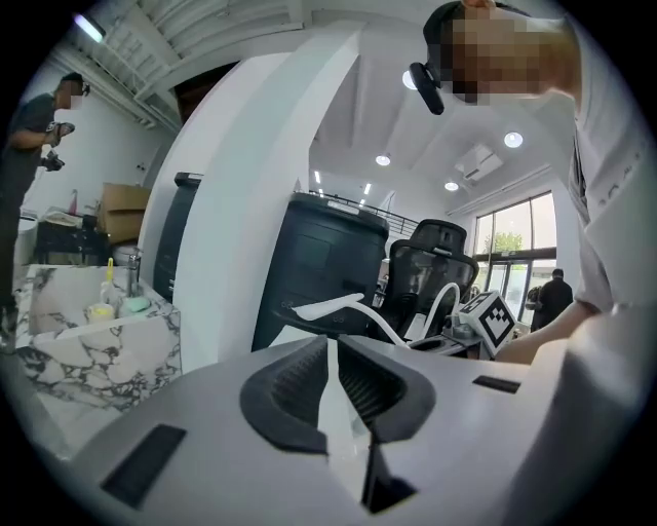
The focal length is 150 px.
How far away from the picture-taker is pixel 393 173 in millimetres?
5185

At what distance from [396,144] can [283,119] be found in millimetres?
5696

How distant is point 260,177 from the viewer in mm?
349

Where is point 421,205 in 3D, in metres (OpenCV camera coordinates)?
(3.559, -2.136, 5.276)

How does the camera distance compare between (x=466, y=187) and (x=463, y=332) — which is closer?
(x=463, y=332)

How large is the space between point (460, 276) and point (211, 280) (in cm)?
105.3

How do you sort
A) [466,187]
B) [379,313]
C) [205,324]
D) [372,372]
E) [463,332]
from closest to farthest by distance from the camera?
[372,372] < [463,332] < [205,324] < [379,313] < [466,187]

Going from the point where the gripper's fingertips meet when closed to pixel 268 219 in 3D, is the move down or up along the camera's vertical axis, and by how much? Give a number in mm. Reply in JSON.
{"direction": "up", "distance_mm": 188}

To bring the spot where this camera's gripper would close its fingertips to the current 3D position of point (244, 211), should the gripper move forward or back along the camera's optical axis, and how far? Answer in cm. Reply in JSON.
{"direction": "forward", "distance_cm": 23.6}

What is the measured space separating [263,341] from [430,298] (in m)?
0.877

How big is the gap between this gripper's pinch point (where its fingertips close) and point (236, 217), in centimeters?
37.4

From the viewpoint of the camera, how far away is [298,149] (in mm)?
489

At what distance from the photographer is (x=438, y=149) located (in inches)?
141.68

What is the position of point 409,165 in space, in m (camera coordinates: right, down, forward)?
(2.946, -3.522, 4.809)

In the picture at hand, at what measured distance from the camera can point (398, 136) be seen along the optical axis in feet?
12.642

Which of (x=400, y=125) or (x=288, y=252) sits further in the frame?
(x=400, y=125)

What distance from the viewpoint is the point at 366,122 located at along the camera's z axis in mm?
3881

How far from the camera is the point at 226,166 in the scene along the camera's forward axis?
0.352 m

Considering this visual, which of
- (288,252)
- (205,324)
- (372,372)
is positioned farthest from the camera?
(288,252)

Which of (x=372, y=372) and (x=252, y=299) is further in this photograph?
(x=252, y=299)

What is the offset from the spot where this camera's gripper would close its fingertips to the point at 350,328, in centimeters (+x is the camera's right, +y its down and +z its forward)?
(8.8, 24.8, 54.8)

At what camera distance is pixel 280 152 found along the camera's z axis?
1.284ft

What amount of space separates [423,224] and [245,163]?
0.859 m

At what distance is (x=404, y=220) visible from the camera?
5628 millimetres

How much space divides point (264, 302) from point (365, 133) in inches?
235.83

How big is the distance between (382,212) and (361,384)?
641.4cm

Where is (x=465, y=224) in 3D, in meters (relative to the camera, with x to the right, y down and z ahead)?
(5.284, -1.427, 4.770)
